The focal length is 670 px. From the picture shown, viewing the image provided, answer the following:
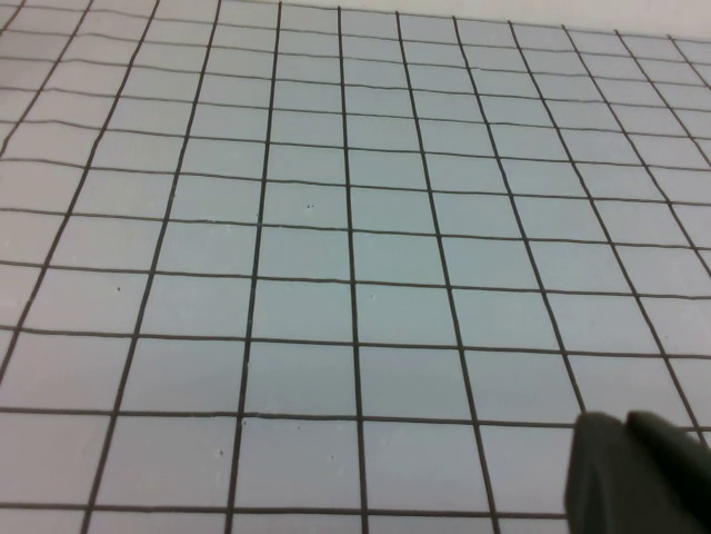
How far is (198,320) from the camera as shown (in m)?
0.297

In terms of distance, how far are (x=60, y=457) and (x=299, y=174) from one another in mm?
202

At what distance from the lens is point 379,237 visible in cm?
35.7

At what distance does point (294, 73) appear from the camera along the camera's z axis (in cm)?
46.0

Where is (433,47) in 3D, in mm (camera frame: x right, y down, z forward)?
(68, -177, 523)

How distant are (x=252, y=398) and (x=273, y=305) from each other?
2.06 inches

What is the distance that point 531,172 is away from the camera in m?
0.425

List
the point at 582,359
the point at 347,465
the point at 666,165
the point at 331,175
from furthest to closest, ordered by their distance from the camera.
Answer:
1. the point at 666,165
2. the point at 331,175
3. the point at 582,359
4. the point at 347,465

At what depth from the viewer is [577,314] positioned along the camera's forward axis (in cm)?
34.2

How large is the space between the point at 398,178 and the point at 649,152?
0.638 ft

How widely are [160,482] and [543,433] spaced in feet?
0.518

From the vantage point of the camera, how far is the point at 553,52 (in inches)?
21.75

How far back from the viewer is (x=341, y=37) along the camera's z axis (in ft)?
1.670

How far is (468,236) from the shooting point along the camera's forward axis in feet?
1.215

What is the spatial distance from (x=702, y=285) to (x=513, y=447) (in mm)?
174

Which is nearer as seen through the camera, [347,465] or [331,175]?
[347,465]

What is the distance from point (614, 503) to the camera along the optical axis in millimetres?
85

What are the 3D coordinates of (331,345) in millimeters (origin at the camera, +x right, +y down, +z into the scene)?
(-6, 32, 300)

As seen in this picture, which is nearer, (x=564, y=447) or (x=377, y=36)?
(x=564, y=447)

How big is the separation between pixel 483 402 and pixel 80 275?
0.189 meters

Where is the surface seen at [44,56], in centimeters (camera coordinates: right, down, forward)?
(-18.8, -13.7, 42.2)

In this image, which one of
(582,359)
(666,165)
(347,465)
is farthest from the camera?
(666,165)

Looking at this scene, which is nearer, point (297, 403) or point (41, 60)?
point (297, 403)
